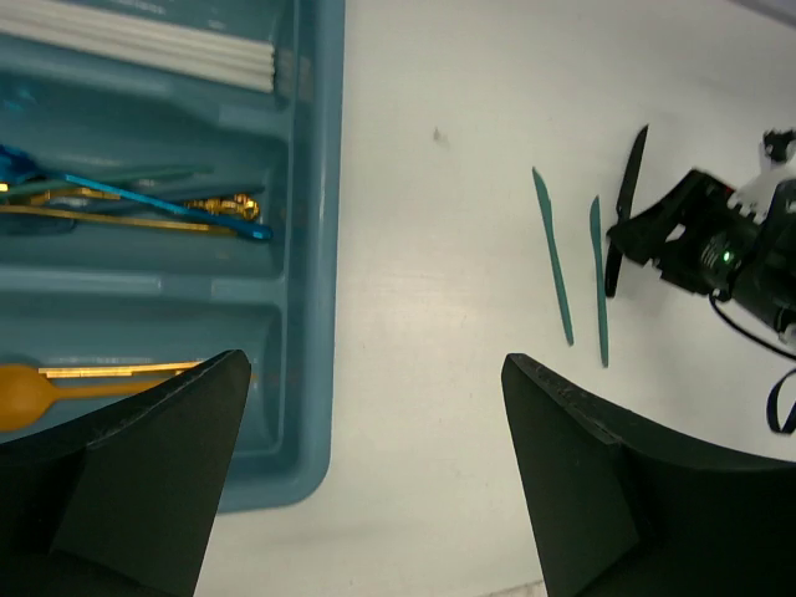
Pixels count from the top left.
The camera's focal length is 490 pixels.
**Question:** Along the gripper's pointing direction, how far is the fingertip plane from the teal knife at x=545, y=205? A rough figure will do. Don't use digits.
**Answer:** Thirteen inches.

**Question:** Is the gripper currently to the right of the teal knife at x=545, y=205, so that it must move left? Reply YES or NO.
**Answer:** NO.

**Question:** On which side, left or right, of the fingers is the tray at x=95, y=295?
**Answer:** Left.

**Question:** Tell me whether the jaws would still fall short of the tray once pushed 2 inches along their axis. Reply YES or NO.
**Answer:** YES.

